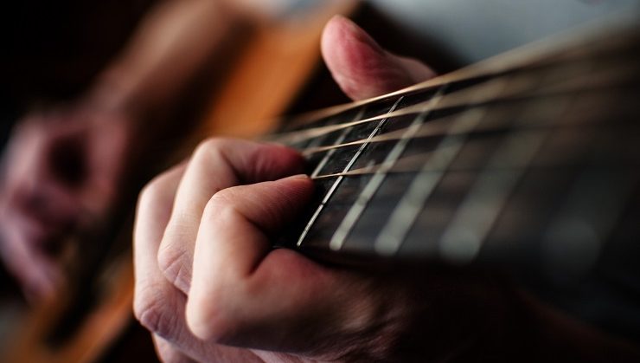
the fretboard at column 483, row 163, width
5.8 cm
